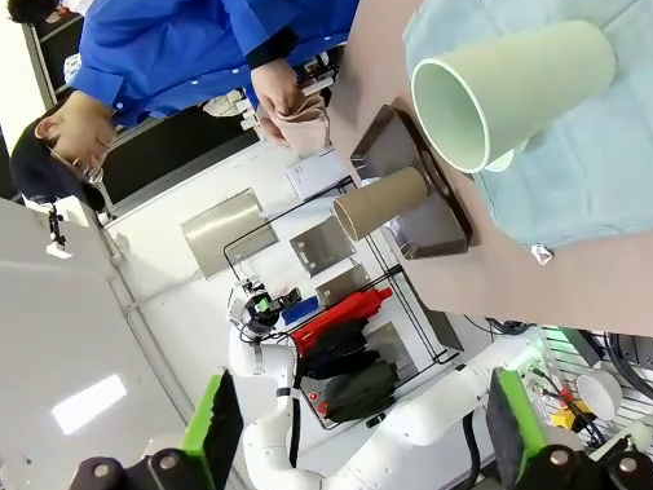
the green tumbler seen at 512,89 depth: 0.3 meters.
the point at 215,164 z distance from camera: 4.5 meters.
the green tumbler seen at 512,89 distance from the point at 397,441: 0.9 meters.
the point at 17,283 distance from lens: 2.6 meters.
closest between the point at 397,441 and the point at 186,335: The point at 397,441.
